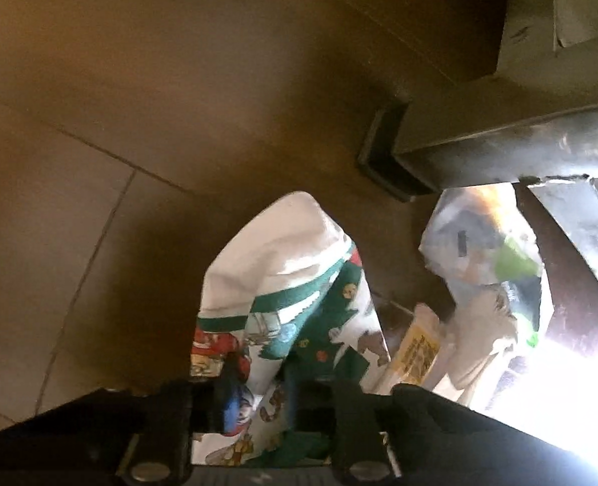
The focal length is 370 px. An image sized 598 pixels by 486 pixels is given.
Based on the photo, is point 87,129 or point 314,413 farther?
point 87,129

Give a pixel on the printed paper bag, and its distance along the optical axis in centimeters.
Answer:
[290,288], 12.3 centimeters

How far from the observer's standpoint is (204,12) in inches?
6.00

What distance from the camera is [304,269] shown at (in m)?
0.124

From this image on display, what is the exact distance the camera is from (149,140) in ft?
0.493

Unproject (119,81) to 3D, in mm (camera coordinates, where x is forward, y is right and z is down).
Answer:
(143, -78, -75)

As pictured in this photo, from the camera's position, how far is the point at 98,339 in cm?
14.9

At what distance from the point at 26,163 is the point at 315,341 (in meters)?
0.146

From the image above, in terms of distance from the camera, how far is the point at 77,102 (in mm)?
138

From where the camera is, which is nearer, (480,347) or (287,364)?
(287,364)

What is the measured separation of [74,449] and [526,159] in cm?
16.1

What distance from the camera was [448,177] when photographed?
0.528 ft

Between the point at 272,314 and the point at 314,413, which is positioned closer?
the point at 314,413

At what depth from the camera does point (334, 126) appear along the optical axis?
179 mm

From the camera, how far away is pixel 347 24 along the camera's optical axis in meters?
0.179

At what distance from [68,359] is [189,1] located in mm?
182

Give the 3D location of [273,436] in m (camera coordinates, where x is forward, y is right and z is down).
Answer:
(0.123, -0.008, 0.070)

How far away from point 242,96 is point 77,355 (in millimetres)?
143

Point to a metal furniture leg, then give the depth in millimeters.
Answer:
(514, 138), 114 millimeters
